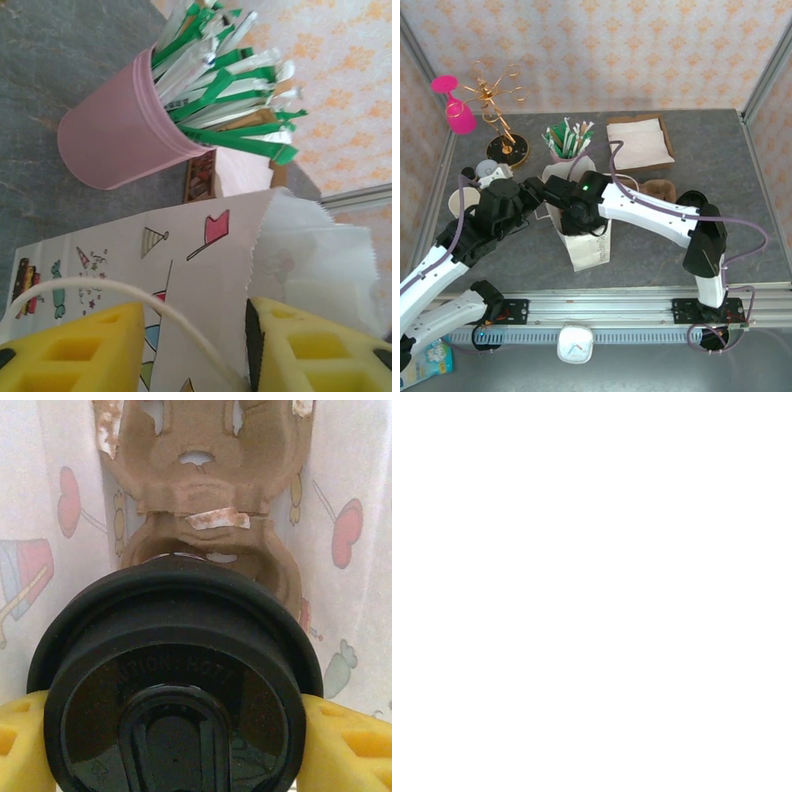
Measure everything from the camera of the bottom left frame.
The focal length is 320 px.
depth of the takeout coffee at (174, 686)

7.4 cm.

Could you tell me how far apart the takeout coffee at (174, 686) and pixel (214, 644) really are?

1.4 cm.

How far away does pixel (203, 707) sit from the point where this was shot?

7.5 cm.

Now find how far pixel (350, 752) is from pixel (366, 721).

1.3 cm.

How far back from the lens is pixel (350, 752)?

6.7 cm.

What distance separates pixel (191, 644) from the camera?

7.2 cm.

